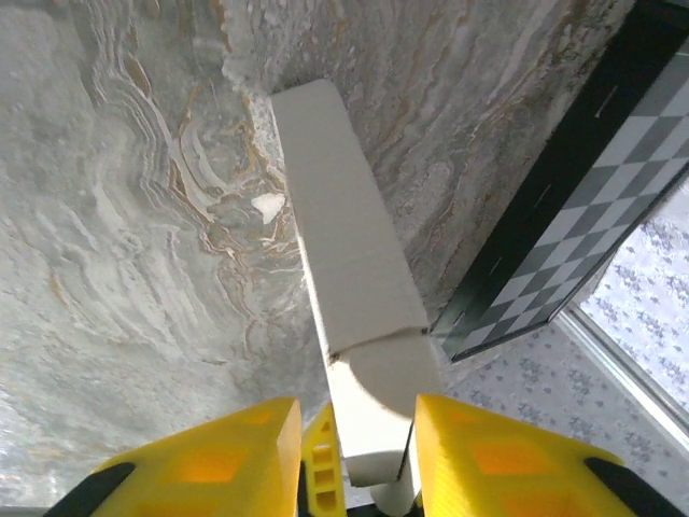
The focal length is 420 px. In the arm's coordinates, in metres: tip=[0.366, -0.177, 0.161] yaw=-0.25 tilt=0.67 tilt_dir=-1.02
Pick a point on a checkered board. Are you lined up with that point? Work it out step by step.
Checkered board: at (647, 153)
Going straight down, the gripper lands at: (178, 107)
Error right in the picture ≈ 0.319 m
Error up in the picture ≈ -0.113 m
Picture right, in the arm's axes = (cos(yaw), sin(yaw)) = (cos(-0.25), sin(-0.25)) = (0.969, -0.247)
Picture up, in the arm's axes = (-sin(yaw), cos(yaw)) = (0.247, 0.969)
Move = error right × picture right + error up × picture up = 0.319 × (0.969, -0.247) + (-0.113) × (0.247, 0.969) = (0.281, -0.188) m
New position = tip + move = (0.366, -0.177) + (0.281, -0.188) = (0.647, -0.365) m
Length of the move = √(0.281² + (-0.188)²) = 0.338 m
Lined up (within 0.02 m)? 0.338 ≥ 0.02, so no
